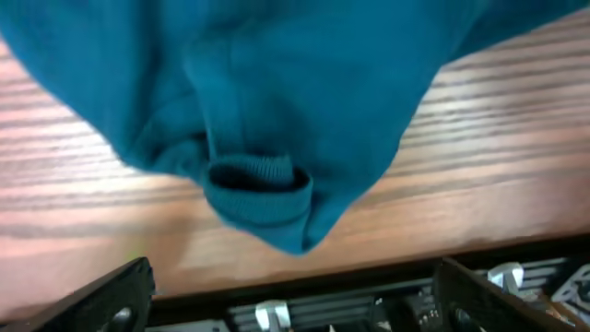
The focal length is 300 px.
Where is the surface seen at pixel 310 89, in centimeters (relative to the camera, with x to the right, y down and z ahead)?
(0.7, -3.6, 14.0)

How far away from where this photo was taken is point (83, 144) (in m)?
0.156

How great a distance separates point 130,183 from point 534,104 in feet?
0.778

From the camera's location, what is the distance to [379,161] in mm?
167

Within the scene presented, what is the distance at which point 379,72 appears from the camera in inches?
5.41

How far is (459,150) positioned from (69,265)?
0.933ft

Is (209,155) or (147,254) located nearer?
(209,155)

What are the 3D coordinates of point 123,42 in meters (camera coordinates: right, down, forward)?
(-0.070, -0.050, 0.119)

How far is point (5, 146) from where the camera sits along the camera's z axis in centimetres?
15.2

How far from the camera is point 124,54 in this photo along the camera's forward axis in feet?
0.400

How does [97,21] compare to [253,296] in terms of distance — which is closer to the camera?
[97,21]

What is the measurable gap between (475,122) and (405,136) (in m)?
0.041

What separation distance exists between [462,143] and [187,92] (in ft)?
0.521

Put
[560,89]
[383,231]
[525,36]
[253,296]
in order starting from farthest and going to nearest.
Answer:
[253,296]
[383,231]
[560,89]
[525,36]

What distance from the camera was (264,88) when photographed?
137 millimetres

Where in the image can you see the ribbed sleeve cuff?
[258, 189]

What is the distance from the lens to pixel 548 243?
0.261 m

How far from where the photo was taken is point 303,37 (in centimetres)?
12.6
